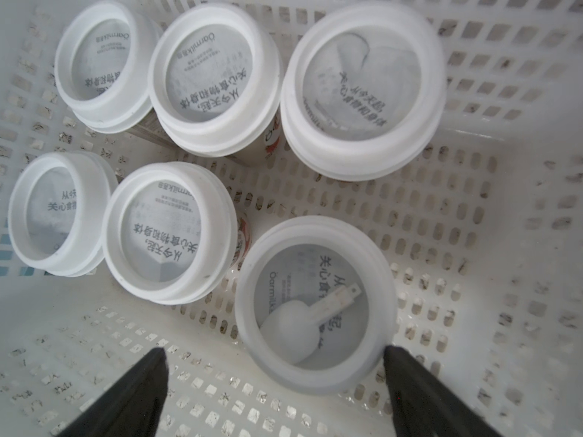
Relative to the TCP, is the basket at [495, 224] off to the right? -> yes
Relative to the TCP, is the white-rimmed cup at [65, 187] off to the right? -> no
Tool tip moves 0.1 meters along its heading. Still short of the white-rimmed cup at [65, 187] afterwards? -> no
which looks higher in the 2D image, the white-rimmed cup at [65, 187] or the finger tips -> the white-rimmed cup at [65, 187]
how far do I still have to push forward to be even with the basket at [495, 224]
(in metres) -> 0.078 meters
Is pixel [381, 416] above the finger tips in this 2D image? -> no
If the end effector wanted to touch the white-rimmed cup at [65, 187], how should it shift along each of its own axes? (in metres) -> left by 0.121 meters, up by 0.039 meters, forward by 0.075 meters
